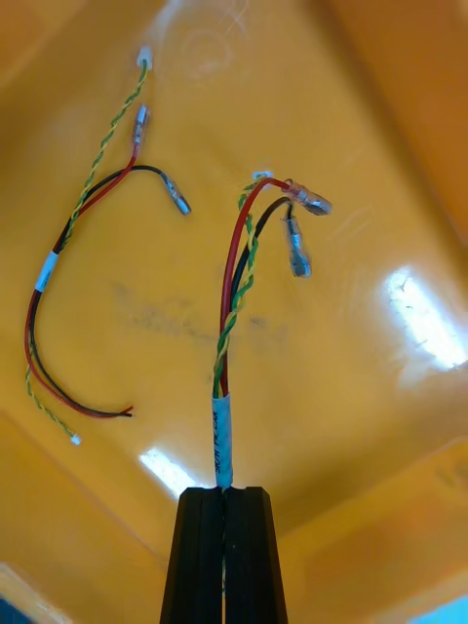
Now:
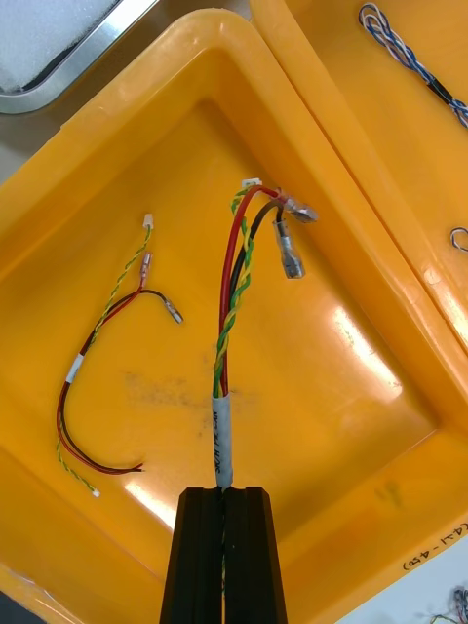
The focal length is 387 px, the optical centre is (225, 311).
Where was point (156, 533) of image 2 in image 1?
[152, 496]
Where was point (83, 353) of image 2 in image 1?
[57, 251]
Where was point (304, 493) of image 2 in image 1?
[342, 465]
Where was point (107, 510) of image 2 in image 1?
[91, 461]
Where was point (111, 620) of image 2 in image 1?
[84, 595]
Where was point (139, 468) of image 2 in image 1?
[130, 412]
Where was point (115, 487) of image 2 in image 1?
[100, 435]
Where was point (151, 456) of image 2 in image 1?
[145, 399]
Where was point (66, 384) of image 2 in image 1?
[36, 293]
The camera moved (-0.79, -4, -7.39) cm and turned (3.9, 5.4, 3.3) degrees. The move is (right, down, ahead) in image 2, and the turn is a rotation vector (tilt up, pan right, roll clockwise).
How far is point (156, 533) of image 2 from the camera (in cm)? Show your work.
In image 1: (152, 496)
Lens distortion: small
With the camera's turn undone = (152, 496) rotated by (-3.9, -5.4, -3.3) degrees = (122, 539)
Disparity in x = 122 - 156 = -34 px
Pixels from centre = 122 - 225 = -103 px
Depth = (focal length · move right - pixels from centre · move ahead) / disparity = (387 · (-0.79) - (-103) · (-7.39)) / (-34) = (-305.73 - 761.17) / (-34) = -1066.9 / (-34) = 31.4 cm
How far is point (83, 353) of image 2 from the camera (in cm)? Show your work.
In image 1: (57, 251)
Lens distortion: small
With the camera's turn undone = (57, 251) rotated by (-3.9, -5.4, -3.3) degrees = (11, 287)
Disparity in x = 11 - 83 = -72 px
Pixels from centre = 11 - 225 = -214 px
Depth = (focal length · move right - pixels from centre · move ahead) / disparity = (387 · (-0.79) - (-214) · (-7.39)) / (-72) = (-305.73 - 1581.46) / (-72) = -1887.19 / (-72) = 26.2 cm
